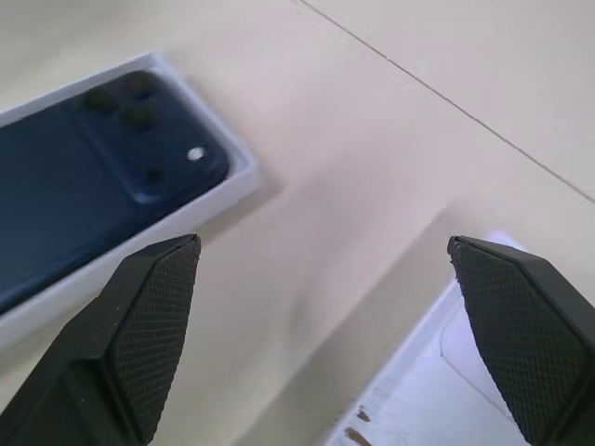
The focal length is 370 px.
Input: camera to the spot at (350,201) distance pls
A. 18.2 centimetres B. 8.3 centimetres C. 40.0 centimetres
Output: A. 18.2 centimetres
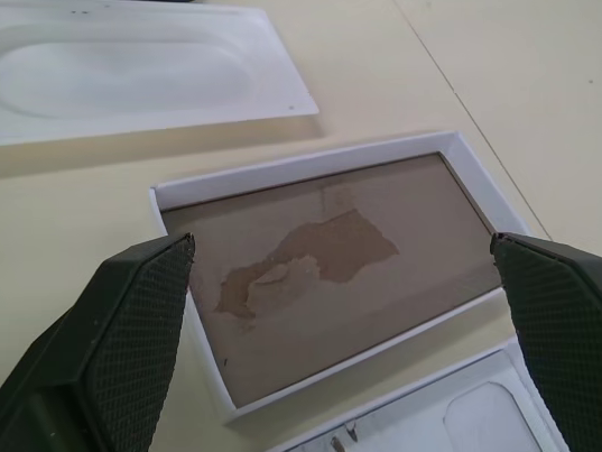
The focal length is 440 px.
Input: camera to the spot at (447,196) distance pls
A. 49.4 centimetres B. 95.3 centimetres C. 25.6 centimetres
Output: C. 25.6 centimetres
